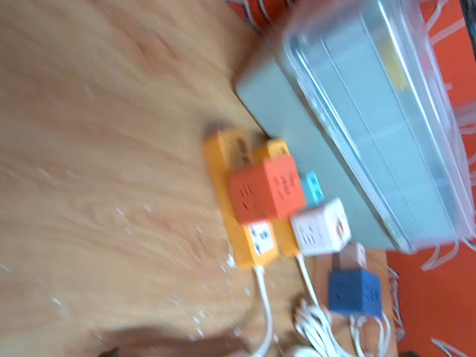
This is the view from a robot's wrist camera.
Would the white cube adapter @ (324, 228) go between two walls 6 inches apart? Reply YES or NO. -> YES
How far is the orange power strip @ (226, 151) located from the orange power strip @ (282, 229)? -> About 5.4 inches apart.
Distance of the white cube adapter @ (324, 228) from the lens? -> The depth is 14.1 inches.
